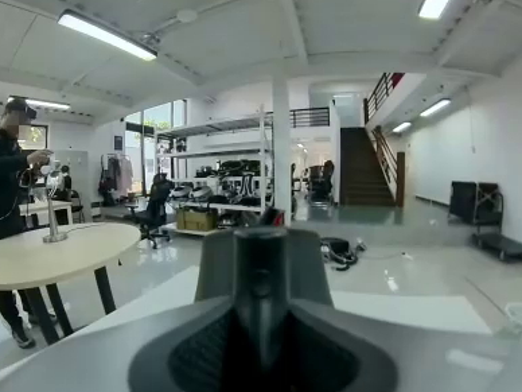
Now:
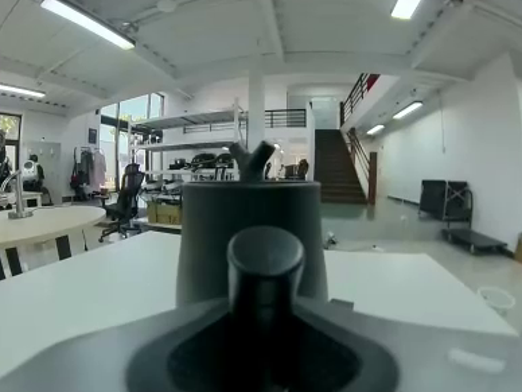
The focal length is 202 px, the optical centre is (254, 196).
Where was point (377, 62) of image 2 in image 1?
[402, 61]
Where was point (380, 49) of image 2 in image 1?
[405, 47]
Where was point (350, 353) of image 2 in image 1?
on the gripper
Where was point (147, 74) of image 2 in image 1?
[170, 83]
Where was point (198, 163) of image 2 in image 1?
[225, 171]
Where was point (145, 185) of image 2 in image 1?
[173, 192]
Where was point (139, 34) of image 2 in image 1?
[160, 44]
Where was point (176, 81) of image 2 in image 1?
[199, 88]
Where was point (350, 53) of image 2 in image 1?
[375, 52]
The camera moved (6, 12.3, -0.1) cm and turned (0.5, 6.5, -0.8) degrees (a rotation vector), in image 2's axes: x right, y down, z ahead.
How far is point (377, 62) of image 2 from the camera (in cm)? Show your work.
Same point in image 1: (402, 61)
Lens distortion: too large to triangulate
Depth ~ 250.3 cm
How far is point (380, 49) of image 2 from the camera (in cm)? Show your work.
Same point in image 1: (405, 47)
Lens distortion: too large to triangulate
Depth ~ 235.4 cm
